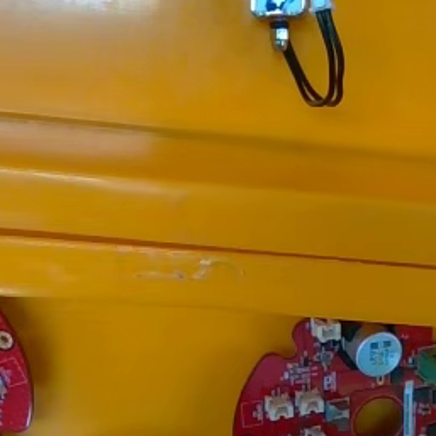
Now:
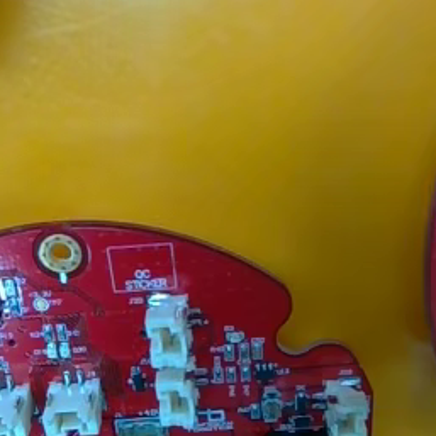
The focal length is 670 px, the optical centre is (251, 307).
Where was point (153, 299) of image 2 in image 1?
out of view
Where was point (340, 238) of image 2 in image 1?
out of view
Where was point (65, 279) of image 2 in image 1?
out of view
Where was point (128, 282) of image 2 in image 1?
out of view
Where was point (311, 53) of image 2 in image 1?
[175, 389]
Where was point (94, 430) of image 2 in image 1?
out of view
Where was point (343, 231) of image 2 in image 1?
out of view
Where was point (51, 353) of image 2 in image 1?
out of view
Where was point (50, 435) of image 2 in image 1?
out of view
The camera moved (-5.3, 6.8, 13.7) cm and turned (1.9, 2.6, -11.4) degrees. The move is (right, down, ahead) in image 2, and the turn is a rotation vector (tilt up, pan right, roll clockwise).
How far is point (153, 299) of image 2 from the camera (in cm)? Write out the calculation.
In image 1: out of view, so can't triangulate
Depth ≈ 9.9 cm
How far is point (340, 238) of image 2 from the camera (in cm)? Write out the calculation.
In image 1: out of view, so can't triangulate
Depth ≈ 11.0 cm
